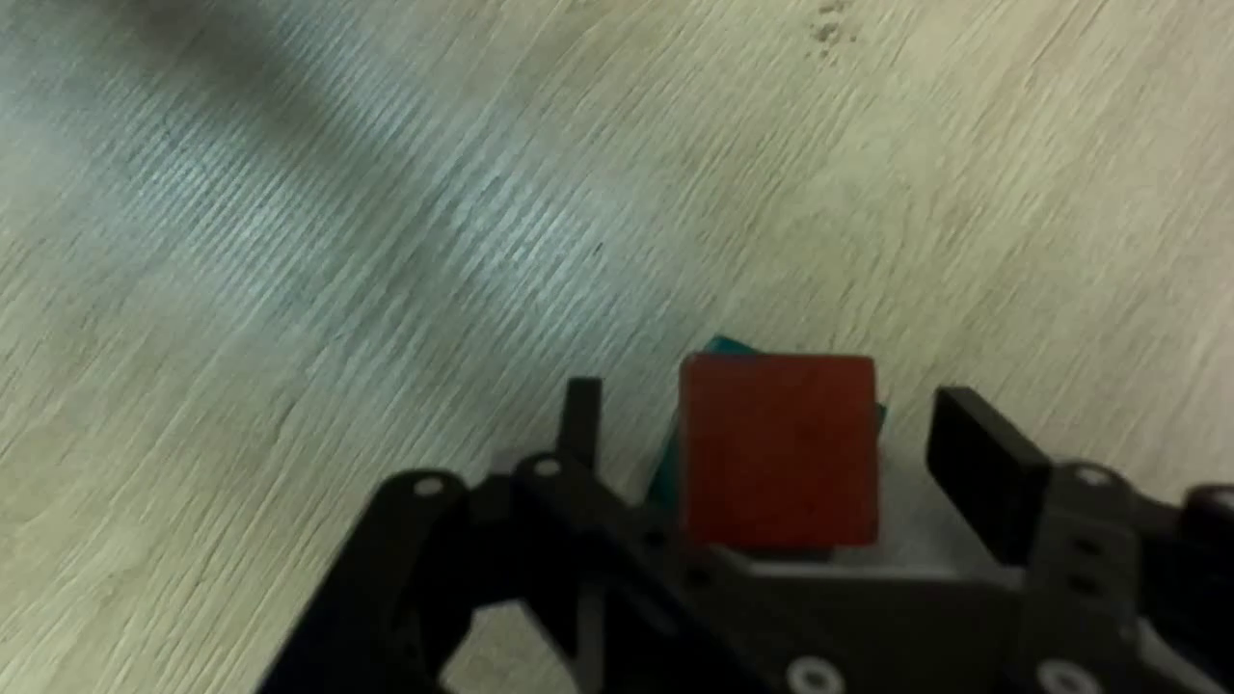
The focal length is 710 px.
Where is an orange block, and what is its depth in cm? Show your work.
Position in the image: (777, 408)
Opposite edges: (683, 451), (876, 451)
Apparent size = 876 − 683 = 193 px
Actual size ≈ 5.2 cm
Distance = focal length × actual size / apparent size = 710 × 5.2 / 193 = 19.1 cm
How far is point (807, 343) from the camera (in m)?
0.233
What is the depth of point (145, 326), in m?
0.239
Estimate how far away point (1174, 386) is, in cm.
22.8
